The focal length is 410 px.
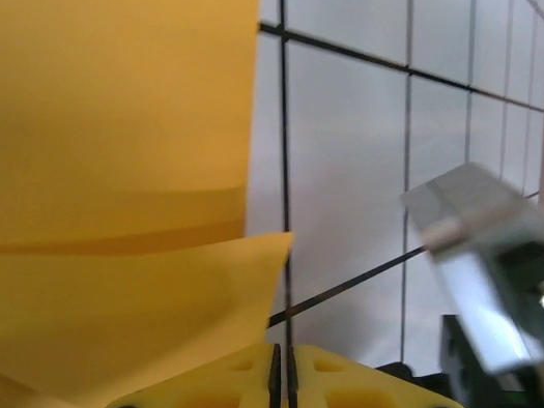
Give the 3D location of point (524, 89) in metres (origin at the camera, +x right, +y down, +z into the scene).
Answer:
(0.256, -0.116, 0.410)

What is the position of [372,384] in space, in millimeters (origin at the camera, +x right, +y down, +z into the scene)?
(18, 32, 71)

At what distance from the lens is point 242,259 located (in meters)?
0.129

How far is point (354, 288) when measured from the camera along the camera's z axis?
0.189 m

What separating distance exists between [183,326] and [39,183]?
54 mm

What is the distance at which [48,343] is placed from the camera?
0.091 m

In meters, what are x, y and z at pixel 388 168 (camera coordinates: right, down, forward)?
(0.058, -0.018, 0.204)

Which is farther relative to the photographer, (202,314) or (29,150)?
(202,314)

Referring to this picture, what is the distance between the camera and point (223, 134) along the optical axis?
0.125 meters

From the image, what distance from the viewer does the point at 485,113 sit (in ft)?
1.045

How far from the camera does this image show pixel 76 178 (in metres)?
0.094

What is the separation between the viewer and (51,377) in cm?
9.2

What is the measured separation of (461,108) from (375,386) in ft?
0.828

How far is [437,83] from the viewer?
0.242 m

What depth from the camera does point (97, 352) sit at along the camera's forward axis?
0.100 meters

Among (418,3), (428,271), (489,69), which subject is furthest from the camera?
(489,69)

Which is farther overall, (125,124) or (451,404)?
(125,124)

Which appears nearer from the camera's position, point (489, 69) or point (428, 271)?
point (428, 271)

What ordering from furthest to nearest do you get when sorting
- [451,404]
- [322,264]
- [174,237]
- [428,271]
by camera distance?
[428,271] > [322,264] > [174,237] > [451,404]

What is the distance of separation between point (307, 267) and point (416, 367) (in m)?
0.141

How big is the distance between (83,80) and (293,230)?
0.285ft

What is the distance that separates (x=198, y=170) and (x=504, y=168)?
34.6 cm
